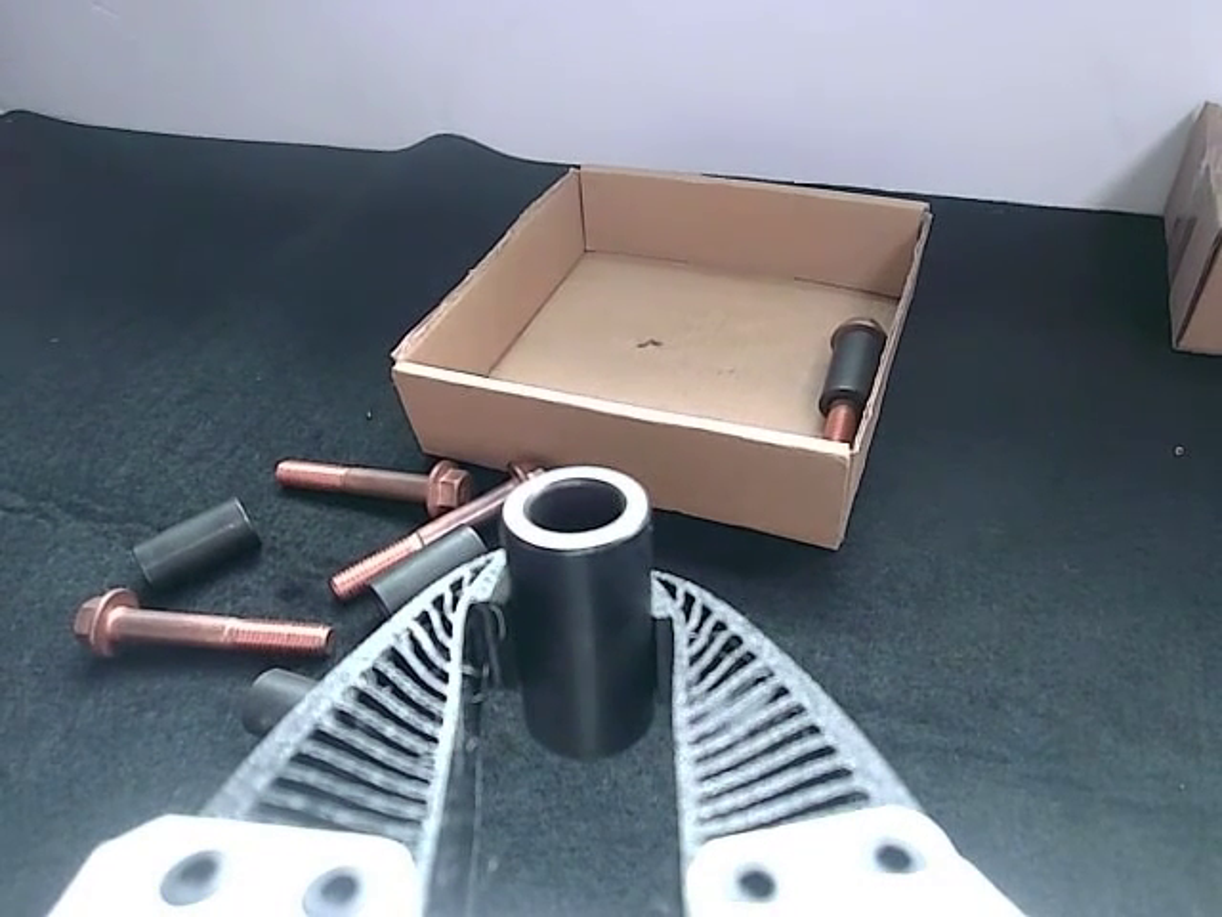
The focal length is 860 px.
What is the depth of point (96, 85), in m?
0.591
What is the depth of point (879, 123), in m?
0.432
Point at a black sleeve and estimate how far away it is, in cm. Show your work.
Pixel: (577, 652)
Opposite edges: (572, 467), (586, 759)
Apparent size = √((586 − 572)² + (759 − 467)²) = 292 px
Real size ≈ 4.2 cm
Depth = focal length × real size / apparent size = 860 × 4.2 / 292 = 12.4 cm
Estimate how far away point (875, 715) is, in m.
0.232
